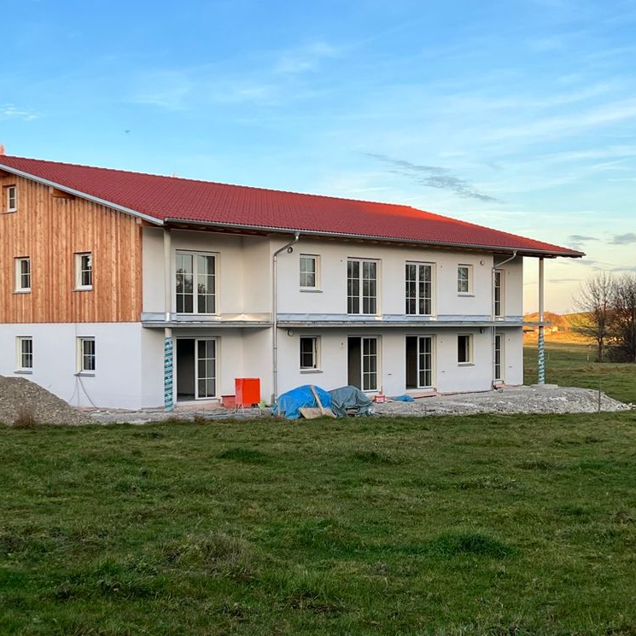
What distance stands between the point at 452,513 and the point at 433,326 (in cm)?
1905

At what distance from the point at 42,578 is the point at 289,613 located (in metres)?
2.23

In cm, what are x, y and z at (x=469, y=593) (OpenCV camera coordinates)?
(126, 228, 677)

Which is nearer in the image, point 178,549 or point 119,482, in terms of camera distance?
point 178,549

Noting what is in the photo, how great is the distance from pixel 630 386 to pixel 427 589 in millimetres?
31673

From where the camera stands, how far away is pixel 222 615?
6.16 m

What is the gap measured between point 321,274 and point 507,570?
18833 mm

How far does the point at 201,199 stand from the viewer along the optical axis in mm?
26374

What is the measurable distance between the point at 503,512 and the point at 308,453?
5.30 metres

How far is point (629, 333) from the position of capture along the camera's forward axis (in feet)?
204

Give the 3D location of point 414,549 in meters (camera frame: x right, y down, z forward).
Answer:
(0.95, 2.28, 8.08)

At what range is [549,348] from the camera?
7422cm

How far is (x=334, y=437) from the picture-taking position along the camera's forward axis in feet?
56.1

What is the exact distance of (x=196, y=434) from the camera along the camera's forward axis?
17.2 m

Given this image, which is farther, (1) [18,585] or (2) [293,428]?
(2) [293,428]

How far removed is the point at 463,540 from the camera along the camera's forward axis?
26.7 ft

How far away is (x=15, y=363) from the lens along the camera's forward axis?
26.0 meters

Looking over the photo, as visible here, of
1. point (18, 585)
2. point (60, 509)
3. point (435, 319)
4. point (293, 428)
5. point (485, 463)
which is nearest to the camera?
point (18, 585)

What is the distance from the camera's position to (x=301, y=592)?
21.9 feet

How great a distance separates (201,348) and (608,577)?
718 inches

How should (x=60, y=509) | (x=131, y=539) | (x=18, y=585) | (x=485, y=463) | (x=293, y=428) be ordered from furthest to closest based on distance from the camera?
(x=293, y=428), (x=485, y=463), (x=60, y=509), (x=131, y=539), (x=18, y=585)

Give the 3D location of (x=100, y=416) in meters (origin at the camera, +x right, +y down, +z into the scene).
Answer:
(-5.64, 2.54, 21.26)

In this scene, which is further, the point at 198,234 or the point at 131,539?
the point at 198,234
